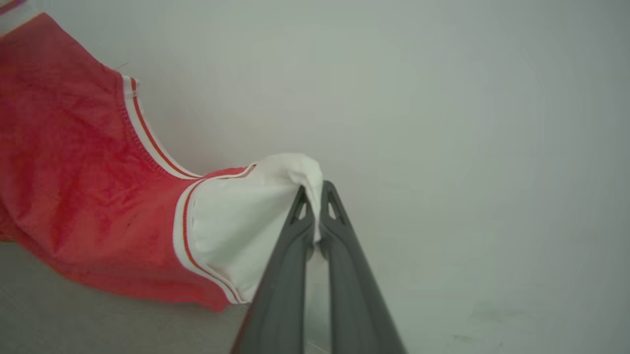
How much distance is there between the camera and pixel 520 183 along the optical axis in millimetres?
272

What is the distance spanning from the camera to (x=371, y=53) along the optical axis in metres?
0.25

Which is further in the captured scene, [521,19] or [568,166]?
[568,166]

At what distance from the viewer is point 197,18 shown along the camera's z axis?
0.26 meters

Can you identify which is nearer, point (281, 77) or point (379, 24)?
point (379, 24)

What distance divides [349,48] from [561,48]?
0.647 ft

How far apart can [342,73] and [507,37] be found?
15.8 cm

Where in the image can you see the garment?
(74, 187)

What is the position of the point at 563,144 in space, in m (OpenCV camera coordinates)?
(0.266, -0.032, 0.245)

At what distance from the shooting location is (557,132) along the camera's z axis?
241mm

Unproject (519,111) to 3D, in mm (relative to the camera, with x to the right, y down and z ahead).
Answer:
(213, -65, 243)

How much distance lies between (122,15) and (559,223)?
1.905 ft

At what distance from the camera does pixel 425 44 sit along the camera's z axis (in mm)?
234

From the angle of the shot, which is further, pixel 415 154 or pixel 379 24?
pixel 415 154

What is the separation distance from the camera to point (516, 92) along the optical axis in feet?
0.78

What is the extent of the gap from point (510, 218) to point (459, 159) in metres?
0.10

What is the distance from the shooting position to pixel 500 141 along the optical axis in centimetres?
25.9

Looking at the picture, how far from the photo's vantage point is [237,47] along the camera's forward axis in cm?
26.8
